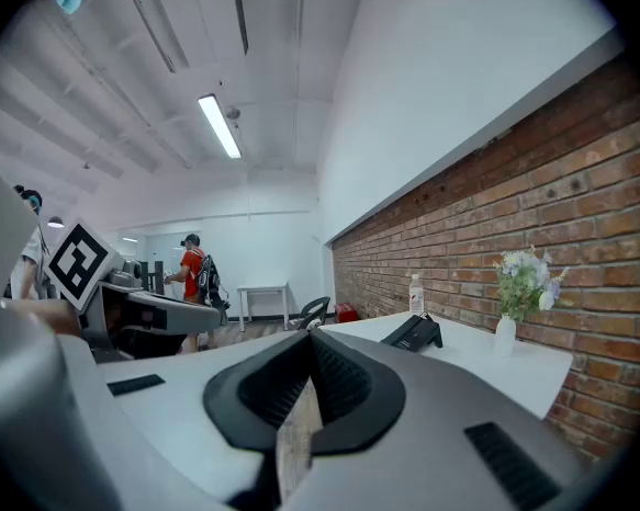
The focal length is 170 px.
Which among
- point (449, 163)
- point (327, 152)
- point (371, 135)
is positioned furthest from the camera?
point (327, 152)

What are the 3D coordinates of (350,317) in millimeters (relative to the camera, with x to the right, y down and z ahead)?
(345, 691, 1786)

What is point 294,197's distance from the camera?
332.1 cm

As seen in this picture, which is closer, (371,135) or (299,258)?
(371,135)

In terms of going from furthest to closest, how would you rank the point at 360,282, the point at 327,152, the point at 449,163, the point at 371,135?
1. the point at 327,152
2. the point at 360,282
3. the point at 371,135
4. the point at 449,163

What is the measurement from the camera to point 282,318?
315.5cm

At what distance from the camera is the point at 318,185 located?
322.4cm

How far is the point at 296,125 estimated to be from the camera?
2137mm

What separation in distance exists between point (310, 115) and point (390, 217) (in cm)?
201.8

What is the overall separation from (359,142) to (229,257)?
10.061 feet

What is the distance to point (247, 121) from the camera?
1.887m

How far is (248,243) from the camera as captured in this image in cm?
317.2

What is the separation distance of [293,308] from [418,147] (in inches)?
124.04

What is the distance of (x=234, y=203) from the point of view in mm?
3173

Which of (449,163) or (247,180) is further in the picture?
(247,180)

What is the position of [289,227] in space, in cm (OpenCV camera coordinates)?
(-61.9, -56.6, 327.4)

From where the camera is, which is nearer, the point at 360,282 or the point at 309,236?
the point at 360,282

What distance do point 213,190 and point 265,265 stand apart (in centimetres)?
209.5

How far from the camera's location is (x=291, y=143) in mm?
2590

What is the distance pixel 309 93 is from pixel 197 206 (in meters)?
3.182

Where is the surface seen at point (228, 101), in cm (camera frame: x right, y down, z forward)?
(-113.2, -195.5, 143.7)

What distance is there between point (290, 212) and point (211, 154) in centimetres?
210.5

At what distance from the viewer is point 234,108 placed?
149.0 cm
